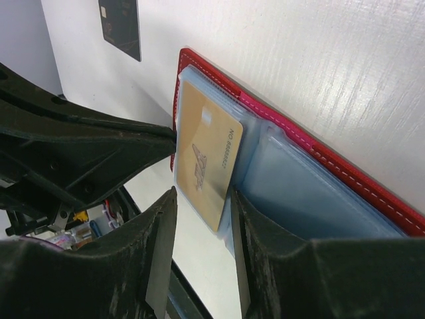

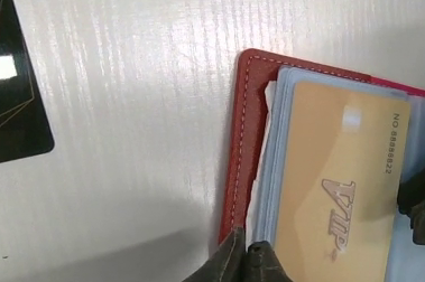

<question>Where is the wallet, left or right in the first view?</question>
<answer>Right</answer>
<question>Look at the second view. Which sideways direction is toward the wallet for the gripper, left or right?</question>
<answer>Right</answer>
